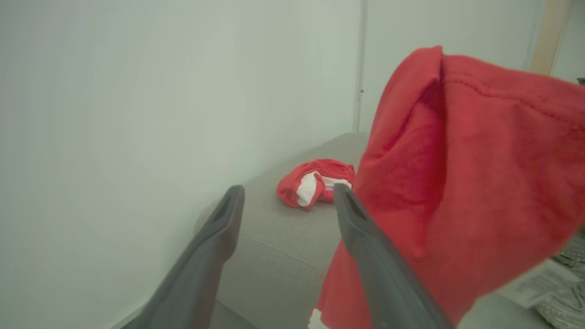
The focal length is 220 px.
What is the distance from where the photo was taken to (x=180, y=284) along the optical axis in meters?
0.060

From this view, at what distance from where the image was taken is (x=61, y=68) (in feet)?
1.289

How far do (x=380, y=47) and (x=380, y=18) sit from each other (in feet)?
0.548

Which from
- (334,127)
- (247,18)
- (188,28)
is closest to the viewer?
(188,28)

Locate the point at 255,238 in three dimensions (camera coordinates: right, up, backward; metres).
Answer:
(-0.081, -0.135, -0.470)

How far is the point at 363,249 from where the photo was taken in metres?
0.074

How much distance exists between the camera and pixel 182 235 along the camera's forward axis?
70.8cm

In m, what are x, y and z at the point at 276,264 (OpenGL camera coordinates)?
(-0.033, -0.173, -0.426)

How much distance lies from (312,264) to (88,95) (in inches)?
22.30

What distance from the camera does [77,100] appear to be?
425mm

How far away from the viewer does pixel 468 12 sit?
1.184m

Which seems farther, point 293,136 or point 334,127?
point 334,127

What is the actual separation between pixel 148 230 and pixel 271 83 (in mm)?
675

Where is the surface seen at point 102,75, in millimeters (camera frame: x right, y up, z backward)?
(-409, 211, -451)

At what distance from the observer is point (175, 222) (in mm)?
675

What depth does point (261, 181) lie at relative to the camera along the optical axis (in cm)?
69.9

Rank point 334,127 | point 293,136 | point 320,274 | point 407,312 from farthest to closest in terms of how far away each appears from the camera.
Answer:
point 334,127 > point 293,136 > point 320,274 > point 407,312

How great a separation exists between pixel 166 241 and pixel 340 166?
564 millimetres

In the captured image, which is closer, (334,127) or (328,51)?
(328,51)

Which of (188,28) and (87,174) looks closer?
(87,174)

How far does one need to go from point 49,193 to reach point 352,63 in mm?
1663

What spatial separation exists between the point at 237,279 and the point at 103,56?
0.558m

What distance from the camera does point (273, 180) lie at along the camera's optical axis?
0.693m
